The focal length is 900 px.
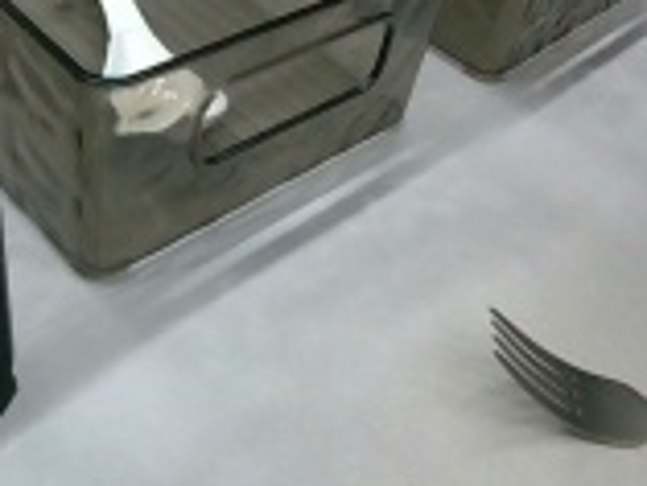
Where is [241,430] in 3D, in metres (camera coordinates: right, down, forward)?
(-0.022, 0.050, 0.244)

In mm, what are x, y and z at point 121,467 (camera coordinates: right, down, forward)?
(-52, 57, 230)

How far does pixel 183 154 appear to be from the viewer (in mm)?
254

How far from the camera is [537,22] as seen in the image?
37.6cm

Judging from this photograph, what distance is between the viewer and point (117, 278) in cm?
27.1

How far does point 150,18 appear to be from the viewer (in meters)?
0.365

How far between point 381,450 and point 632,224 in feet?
0.475

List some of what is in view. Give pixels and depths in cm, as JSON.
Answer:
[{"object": "fork", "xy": [587, 393], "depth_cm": 27.2}]

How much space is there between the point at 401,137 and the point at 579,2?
0.400 ft

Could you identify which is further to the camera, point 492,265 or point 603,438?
point 492,265

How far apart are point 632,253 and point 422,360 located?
100mm

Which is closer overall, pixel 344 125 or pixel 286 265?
pixel 286 265

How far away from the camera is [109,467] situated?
22.9 centimetres

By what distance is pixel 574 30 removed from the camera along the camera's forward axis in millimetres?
425

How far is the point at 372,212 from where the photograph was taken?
313 millimetres

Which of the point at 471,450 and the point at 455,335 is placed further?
the point at 455,335

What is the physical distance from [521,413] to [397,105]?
0.128 meters

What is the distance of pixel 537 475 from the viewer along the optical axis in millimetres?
253
